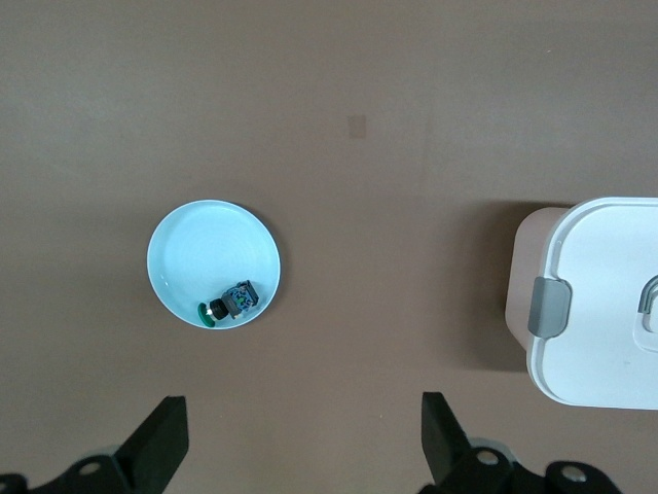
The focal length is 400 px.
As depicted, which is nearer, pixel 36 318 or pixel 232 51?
pixel 232 51

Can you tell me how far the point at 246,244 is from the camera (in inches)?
22.10

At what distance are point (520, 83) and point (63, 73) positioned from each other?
600 mm

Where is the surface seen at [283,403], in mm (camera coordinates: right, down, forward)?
(-76, 235, 613)

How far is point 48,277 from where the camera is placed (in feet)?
1.883

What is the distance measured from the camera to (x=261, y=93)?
0.522 m

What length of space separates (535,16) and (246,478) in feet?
2.582

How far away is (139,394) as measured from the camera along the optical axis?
2.005 feet

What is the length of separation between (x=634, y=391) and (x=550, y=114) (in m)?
0.354

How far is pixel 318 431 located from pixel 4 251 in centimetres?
53.3

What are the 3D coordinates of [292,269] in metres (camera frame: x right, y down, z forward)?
(-0.057, 0.025, 0.570)

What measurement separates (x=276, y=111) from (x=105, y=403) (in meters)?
0.513

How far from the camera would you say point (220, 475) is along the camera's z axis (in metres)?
0.640

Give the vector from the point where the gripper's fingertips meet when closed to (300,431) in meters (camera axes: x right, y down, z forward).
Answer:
(-0.039, 0.221, 0.459)

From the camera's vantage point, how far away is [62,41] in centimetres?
51.0

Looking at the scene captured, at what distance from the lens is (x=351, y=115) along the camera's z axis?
527 mm

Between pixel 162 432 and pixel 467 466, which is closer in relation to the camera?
pixel 467 466

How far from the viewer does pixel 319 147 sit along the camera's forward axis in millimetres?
536

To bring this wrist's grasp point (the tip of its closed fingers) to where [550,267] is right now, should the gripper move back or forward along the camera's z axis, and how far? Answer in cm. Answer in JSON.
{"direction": "forward", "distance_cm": 25.8}

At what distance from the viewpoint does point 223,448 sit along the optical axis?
630 millimetres

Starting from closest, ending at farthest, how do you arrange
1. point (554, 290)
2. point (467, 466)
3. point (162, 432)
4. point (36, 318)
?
point (467, 466), point (162, 432), point (554, 290), point (36, 318)

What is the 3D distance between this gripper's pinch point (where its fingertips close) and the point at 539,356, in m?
0.372

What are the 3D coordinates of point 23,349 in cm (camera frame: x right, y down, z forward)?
(-46.7, 14.8, 59.7)

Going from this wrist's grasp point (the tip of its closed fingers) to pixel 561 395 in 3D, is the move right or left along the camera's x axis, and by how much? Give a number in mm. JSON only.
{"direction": "right", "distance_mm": 273}

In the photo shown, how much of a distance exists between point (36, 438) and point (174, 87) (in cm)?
58.4

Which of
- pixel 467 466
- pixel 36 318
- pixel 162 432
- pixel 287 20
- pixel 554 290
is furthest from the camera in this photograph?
pixel 36 318

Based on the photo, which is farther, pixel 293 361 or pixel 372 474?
pixel 372 474
